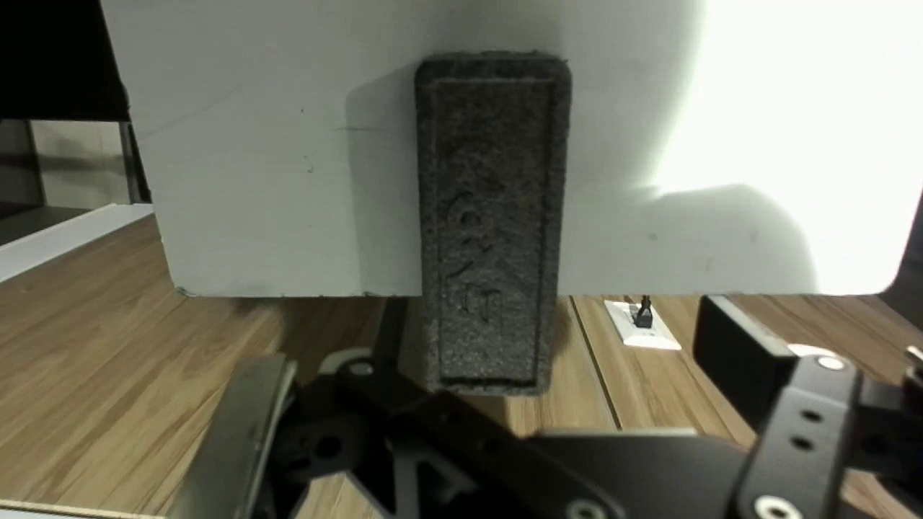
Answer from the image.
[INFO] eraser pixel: column 493, row 223
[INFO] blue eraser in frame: No
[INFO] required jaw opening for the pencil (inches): Pencil not found
